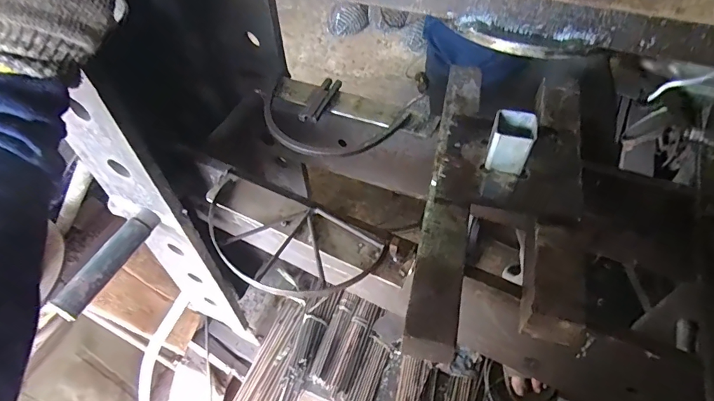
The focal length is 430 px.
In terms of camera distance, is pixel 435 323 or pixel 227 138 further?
pixel 227 138

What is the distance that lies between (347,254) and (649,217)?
429mm

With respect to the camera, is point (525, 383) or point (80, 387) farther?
point (80, 387)

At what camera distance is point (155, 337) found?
2.903 feet

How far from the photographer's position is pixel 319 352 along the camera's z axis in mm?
958

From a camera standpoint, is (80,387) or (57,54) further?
(80,387)

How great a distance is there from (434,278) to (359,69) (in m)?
1.982

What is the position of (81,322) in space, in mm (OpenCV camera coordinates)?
(-612, 270, 956)

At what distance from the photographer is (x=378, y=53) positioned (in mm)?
2449

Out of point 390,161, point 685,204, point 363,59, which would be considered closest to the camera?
point 685,204

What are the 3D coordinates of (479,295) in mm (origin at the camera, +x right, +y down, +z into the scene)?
(142, 110, 496)

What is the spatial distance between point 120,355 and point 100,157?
809 mm

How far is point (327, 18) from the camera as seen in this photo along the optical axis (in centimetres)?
244.3

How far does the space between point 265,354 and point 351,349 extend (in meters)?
0.197

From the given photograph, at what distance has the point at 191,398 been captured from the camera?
1222 millimetres

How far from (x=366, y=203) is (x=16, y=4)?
1427mm

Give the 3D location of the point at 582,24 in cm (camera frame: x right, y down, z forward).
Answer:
(14.0, -10.9, 26.6)

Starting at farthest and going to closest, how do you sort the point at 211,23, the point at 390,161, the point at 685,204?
1. the point at 390,161
2. the point at 211,23
3. the point at 685,204

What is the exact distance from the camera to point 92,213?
2.452 feet

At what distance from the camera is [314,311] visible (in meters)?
1.011

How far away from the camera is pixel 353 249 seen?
1.647 ft

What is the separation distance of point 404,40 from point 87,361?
1993 millimetres

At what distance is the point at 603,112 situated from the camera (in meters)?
0.658
